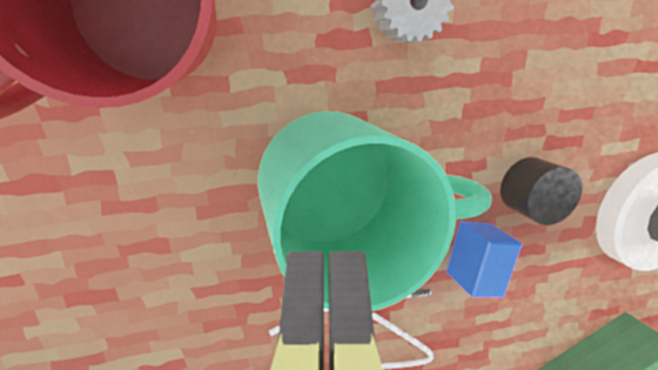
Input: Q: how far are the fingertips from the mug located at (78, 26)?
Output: 19.1 centimetres.
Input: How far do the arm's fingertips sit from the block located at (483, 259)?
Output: 19.6 centimetres.
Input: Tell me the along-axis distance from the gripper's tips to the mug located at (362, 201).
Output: 15.2 centimetres.
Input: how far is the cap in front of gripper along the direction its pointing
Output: 15.3 centimetres.
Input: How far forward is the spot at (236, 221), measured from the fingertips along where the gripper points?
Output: 13.7 centimetres.
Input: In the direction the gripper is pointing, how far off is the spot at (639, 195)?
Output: 17.8 centimetres.
